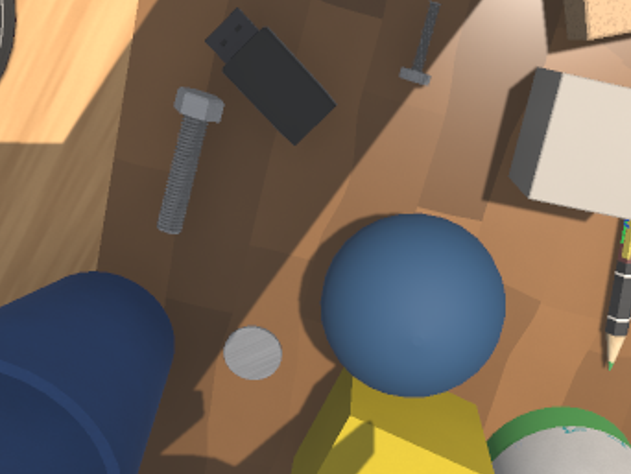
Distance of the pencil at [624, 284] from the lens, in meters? 0.244 m.
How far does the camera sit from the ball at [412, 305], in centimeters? 20.1 cm.
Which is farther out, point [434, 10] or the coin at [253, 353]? The coin at [253, 353].
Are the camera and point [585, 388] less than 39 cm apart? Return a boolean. True
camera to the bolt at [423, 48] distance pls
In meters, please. 0.232 m.
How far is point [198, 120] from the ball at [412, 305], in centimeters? 9.0 cm.
